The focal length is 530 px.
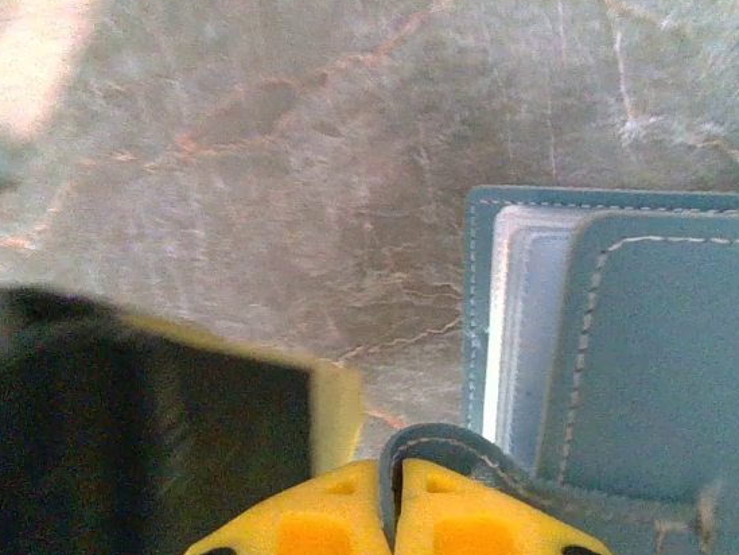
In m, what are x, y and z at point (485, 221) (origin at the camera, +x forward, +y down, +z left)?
(0.132, -0.014, -0.029)

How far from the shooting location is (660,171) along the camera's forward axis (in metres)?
0.107

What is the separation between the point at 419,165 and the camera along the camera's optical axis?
0.141 metres

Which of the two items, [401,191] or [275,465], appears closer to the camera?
[275,465]

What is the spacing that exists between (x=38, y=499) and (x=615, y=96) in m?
0.124

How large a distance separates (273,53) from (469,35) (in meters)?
0.065

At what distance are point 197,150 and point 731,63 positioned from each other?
162 millimetres

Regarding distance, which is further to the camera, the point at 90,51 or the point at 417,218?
the point at 90,51

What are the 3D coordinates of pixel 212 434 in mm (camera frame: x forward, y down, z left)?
(89, 26, 26)

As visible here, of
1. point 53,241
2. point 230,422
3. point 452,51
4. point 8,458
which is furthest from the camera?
point 53,241

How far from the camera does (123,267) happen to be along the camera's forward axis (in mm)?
238

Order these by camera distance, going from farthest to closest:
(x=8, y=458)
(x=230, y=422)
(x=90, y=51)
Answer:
(x=90, y=51)
(x=230, y=422)
(x=8, y=458)

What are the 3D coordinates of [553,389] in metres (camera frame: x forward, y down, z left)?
(0.084, 0.018, -0.030)

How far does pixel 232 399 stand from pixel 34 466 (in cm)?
3.0

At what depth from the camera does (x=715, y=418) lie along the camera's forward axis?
77 mm

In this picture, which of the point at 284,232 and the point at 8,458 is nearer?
the point at 8,458

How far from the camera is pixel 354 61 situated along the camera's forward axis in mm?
146

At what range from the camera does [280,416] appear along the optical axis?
0.323 feet

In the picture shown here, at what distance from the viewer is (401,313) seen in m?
0.154

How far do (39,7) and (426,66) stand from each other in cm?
19.4

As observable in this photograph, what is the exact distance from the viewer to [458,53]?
12.8 centimetres

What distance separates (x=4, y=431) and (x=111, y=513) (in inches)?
0.83

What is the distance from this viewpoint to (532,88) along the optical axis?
0.391 feet
